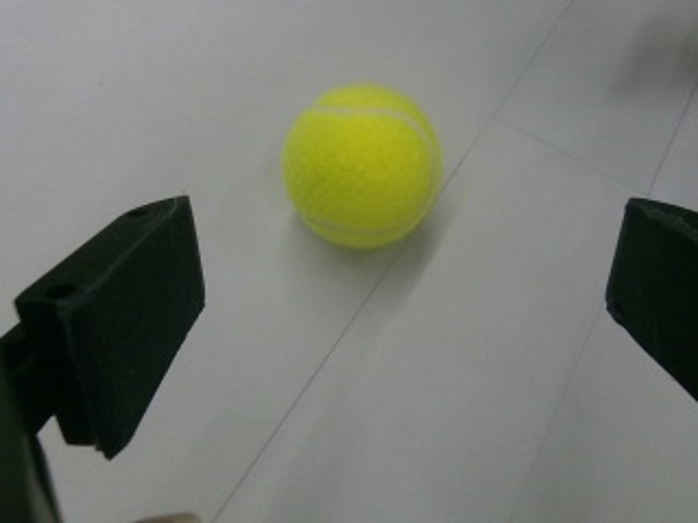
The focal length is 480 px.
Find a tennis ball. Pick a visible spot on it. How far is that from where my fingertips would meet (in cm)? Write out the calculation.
Where the fingertips would meet: at (396, 241), depth ≈ 10.8 cm
Tennis ball: at (365, 166), depth ≈ 17.1 cm
Ahead = object depth − fingertip depth = 17.1 − 10.8 = 6.3 cm
Right of the fingertips ≈ -0.8 cm
Down from the fingertips ≈ -3.0 cm
Straight-line distance = √(ahead² + right² + down²) = √(6.3² + (-0.8)² + (-3.0)²) = 7.0 cm
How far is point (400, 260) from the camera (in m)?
0.22
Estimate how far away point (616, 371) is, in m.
0.20
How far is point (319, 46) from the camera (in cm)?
28.3
